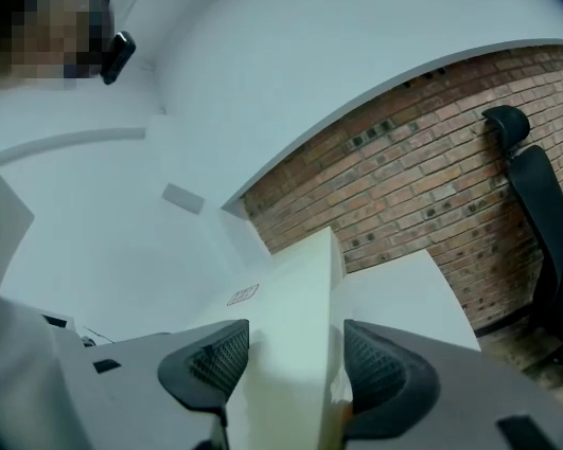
Operator: Compute the norm of the vector from the spot at 407,292 to point 352,293.
Robot: 24.6 cm
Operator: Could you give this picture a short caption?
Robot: Gripper view of a room with a brick wall
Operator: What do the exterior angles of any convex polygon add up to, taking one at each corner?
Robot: They always add up to 360 degrees.
Operator: From the camera's point of view, is the spot at 407,292 more than 20 cm away?
Robot: yes
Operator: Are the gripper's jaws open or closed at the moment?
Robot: The jaws are open, with a wide gap between the two dark pads.
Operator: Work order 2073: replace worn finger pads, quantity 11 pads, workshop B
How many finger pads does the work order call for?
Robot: 11 pads
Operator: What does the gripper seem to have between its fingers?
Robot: A large pale, box-like object
Operator: How far is point 189,128 from where the picture was taken?
Robot: 90.2 cm
